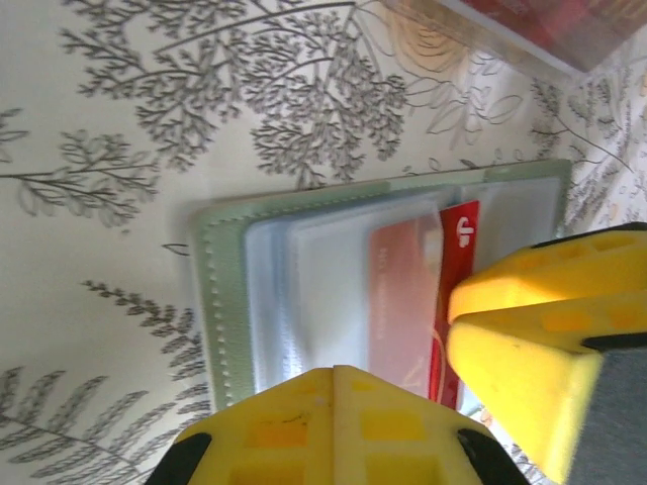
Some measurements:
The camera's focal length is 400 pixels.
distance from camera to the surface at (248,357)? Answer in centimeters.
Around 10.2 centimeters.

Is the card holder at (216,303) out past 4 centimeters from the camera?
Yes.

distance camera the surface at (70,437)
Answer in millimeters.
Around 82 millimeters.

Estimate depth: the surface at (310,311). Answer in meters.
Around 0.104 meters.

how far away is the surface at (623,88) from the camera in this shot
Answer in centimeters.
Around 18.7 centimeters.

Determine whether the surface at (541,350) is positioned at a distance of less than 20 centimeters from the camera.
Yes.

